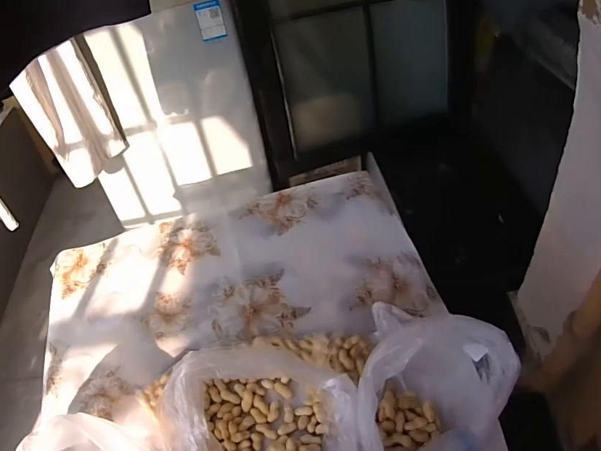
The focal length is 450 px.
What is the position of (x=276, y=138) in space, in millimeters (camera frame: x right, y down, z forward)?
(-69, -276, 1403)

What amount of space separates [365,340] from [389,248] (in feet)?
0.593

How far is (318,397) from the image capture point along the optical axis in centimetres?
51.3

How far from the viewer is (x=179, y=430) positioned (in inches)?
17.33

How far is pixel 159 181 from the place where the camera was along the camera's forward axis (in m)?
1.319

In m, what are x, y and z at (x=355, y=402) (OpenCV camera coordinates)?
(0.065, 0.185, 0.448)

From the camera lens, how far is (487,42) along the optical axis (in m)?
1.669

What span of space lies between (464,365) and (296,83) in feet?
3.364

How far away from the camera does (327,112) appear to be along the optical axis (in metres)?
1.398

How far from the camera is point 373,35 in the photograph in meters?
1.332

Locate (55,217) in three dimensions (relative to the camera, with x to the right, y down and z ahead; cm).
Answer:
(-105.5, -5.2, 172.9)

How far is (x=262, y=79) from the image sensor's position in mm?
1228

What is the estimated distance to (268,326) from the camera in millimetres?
607

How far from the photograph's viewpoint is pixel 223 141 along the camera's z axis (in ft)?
4.181
